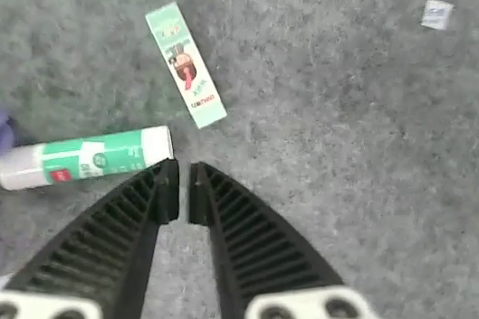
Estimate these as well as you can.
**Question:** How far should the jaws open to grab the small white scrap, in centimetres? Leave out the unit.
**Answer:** 1.5

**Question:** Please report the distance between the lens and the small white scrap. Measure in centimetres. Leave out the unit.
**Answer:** 21.4

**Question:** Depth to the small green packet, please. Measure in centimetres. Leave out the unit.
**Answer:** 19.7

